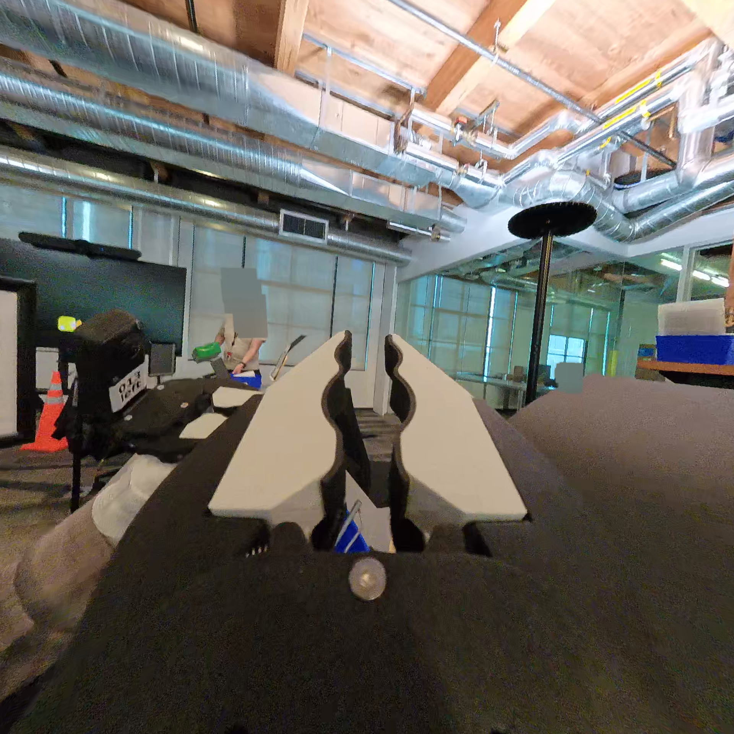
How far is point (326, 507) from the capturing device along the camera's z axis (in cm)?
7.3

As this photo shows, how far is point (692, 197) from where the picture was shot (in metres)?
2.53

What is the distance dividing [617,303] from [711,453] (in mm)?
5926

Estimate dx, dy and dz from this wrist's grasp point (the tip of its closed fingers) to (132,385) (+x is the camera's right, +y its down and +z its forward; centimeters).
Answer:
(-20.1, 3.1, 11.1)

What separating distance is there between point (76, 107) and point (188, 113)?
0.97 meters

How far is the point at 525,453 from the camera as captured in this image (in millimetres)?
77

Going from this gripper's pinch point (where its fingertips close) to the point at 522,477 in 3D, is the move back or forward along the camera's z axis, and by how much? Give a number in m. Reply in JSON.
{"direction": "back", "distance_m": 0.082}

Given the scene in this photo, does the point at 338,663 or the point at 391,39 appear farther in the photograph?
the point at 391,39

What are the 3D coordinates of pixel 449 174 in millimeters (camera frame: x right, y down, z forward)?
(782, -1835, 2936)

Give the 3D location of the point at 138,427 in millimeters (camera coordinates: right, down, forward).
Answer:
(-184, 48, 248)

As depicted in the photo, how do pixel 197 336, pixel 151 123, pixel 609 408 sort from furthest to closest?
pixel 197 336 → pixel 151 123 → pixel 609 408

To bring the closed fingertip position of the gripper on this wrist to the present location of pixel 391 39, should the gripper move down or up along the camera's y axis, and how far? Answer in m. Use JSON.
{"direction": "up", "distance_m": 2.447}

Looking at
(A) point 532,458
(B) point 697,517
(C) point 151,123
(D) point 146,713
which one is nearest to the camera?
(D) point 146,713

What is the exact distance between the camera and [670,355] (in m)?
1.19

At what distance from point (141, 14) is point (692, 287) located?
4.96 m

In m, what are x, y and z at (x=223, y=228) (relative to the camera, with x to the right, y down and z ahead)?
(-2.223, -2.134, 4.756)

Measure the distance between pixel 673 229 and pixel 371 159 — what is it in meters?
3.05

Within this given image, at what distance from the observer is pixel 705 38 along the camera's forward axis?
1.99 m

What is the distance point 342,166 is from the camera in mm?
3352

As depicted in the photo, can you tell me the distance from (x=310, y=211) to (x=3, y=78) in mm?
3028

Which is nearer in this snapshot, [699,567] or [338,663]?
[338,663]

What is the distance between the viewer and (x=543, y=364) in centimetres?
474.9

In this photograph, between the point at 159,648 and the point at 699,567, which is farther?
the point at 699,567

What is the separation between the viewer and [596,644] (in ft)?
0.14

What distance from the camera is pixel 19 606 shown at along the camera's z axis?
0.856 ft

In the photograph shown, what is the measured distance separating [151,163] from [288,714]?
5.07 m

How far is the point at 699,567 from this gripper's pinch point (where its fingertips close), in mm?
299
